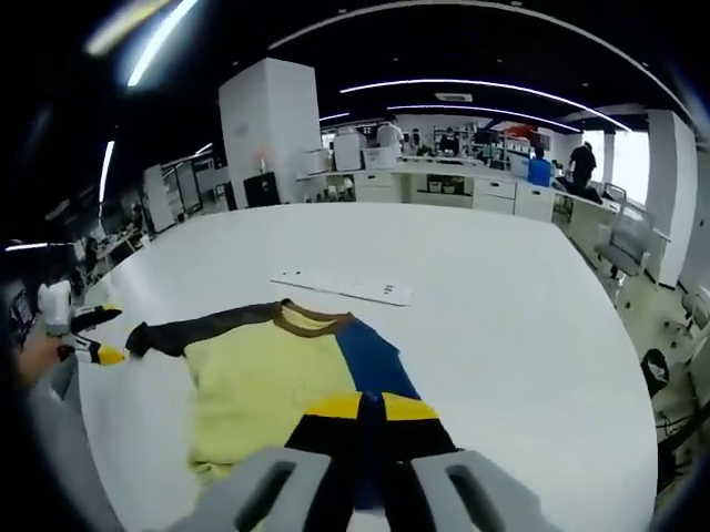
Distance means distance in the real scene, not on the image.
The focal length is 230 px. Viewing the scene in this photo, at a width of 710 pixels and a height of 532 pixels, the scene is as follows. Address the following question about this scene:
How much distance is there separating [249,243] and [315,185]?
2512 millimetres

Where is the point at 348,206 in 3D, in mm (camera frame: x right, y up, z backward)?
(-69, 305, -885)

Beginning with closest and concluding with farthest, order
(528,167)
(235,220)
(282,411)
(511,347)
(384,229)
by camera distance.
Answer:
1. (282,411)
2. (511,347)
3. (384,229)
4. (235,220)
5. (528,167)

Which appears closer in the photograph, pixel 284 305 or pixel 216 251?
pixel 284 305

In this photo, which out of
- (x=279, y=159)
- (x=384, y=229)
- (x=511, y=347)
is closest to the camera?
(x=511, y=347)

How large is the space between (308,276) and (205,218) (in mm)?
1265

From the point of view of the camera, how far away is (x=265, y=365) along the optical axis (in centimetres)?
26.0

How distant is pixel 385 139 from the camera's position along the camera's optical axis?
2884mm

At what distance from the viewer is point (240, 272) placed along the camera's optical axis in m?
0.517

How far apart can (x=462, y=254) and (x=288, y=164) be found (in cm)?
271.2

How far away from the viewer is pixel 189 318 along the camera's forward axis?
0.376 metres

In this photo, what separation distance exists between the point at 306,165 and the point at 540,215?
2505 mm

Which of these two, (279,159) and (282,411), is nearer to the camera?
(282,411)

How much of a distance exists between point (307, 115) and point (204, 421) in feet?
11.609

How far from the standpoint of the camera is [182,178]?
3952 mm

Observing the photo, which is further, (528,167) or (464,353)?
(528,167)

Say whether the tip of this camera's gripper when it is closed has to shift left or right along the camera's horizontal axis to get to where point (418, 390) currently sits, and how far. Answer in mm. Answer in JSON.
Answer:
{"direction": "right", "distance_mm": 46}

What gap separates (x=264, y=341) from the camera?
29.3cm

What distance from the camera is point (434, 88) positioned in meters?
3.868

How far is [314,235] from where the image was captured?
2.161ft

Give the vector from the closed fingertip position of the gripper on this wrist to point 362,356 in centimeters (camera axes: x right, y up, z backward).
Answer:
(-1.7, -3.3, -15.0)

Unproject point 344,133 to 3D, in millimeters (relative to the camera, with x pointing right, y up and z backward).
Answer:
(-222, 1513, -1992)

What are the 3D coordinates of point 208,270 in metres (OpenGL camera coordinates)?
(-0.445, 0.037, -0.549)

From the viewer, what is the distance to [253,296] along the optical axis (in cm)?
42.3

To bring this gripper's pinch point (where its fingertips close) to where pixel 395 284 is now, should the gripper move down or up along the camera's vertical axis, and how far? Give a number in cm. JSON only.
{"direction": "up", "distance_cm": 5.5}

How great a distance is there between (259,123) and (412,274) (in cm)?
295.3

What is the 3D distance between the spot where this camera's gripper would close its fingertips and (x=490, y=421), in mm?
155
